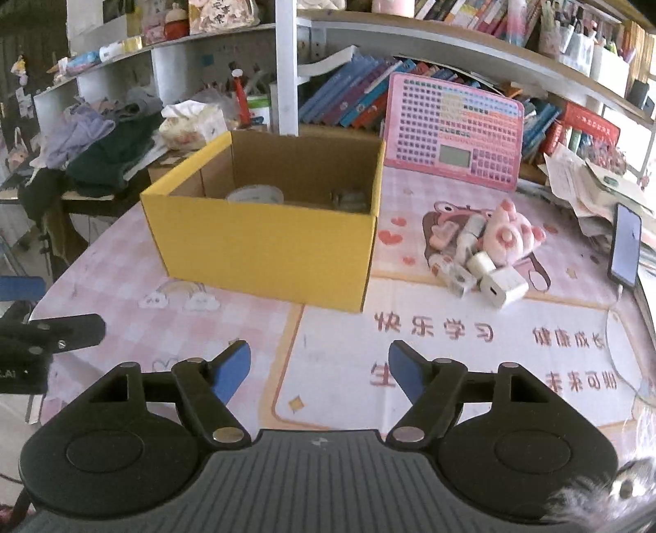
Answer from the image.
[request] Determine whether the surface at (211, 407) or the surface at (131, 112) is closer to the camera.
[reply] The surface at (211, 407).
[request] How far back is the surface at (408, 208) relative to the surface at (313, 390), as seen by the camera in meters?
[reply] About 0.230 m.
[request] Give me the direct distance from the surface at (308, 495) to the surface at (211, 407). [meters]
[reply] About 0.036 m.
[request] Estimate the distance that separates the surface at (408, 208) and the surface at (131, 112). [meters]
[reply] About 0.654 m.
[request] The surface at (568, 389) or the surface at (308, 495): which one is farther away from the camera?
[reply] The surface at (568, 389).
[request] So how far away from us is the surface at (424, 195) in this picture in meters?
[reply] About 0.519 m.
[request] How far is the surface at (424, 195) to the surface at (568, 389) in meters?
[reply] About 0.400 m.
